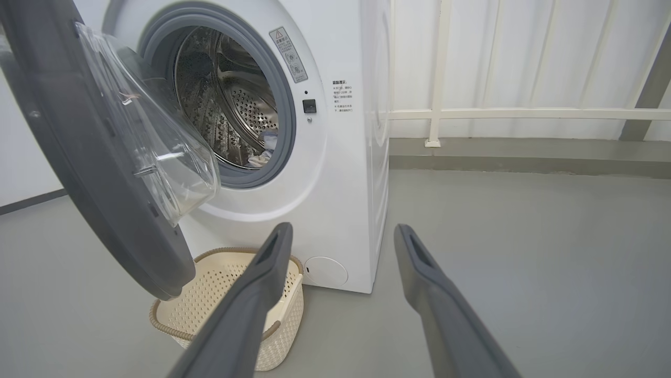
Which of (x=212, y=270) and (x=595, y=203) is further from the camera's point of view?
(x=595, y=203)

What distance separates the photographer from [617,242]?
67.9cm

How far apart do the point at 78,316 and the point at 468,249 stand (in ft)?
3.493

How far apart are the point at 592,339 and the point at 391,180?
2.561 feet

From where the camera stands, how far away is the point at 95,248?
897 millimetres

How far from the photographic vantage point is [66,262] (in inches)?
33.15

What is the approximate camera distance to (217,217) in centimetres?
58.9

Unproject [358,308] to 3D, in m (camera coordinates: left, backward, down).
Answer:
(-0.052, -0.588, 0.270)

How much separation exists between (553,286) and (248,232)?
2.353ft

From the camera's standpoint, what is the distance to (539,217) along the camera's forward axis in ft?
2.670

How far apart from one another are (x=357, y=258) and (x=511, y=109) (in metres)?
1.002

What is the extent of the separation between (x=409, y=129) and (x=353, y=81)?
916 mm

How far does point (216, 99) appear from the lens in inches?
28.51

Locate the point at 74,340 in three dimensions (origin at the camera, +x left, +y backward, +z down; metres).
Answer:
(0.630, -0.583, 0.361)

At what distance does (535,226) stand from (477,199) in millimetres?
204

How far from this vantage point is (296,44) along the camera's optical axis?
1.240ft

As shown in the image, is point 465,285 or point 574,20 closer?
point 465,285

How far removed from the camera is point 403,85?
1124mm

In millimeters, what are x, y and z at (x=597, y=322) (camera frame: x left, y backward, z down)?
(-530, -497, 268)

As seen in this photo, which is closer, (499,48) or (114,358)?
(114,358)

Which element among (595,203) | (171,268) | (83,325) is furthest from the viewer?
(595,203)

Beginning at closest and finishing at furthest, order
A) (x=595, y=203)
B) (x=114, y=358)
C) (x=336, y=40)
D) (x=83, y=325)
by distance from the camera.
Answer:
(x=336, y=40) < (x=114, y=358) < (x=83, y=325) < (x=595, y=203)

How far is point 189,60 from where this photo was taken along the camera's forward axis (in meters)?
0.562
